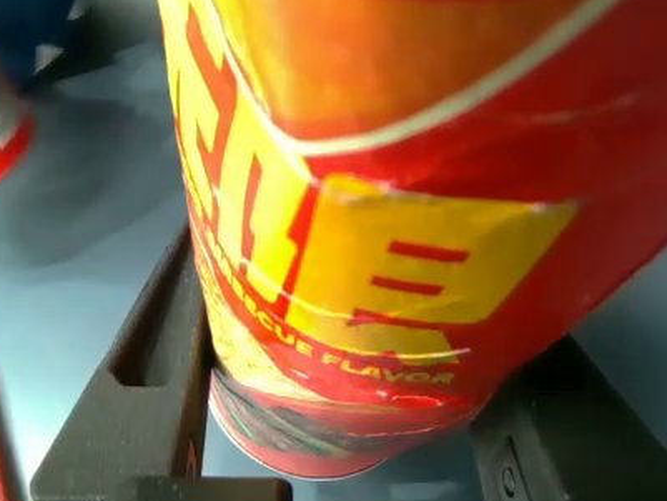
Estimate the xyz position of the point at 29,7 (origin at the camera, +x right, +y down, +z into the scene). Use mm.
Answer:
(-161, -128, 272)

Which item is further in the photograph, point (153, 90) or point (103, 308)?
point (153, 90)

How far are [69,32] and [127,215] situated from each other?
0.431 ft

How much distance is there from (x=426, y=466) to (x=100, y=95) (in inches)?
9.91

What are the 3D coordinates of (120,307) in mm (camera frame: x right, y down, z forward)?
(-91, 24, 226)

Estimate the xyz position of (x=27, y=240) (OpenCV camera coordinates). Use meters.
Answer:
(-0.142, -0.005, 0.241)

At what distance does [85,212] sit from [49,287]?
0.137 feet

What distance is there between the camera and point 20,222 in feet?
0.808

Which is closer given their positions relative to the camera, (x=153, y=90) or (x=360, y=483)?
(x=360, y=483)

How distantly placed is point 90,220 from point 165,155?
0.052 m

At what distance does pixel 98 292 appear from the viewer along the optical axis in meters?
0.230

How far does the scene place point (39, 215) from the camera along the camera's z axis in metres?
0.249

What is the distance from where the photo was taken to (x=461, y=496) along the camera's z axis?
0.648 feet

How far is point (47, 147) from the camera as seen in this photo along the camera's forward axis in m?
0.273

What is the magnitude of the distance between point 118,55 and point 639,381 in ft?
1.030

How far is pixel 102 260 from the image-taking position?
238 mm

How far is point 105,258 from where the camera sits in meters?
0.239

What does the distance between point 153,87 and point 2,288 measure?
0.456 feet

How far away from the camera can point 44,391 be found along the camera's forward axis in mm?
205

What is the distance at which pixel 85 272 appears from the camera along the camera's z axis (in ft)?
0.769

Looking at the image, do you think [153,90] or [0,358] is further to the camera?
[153,90]
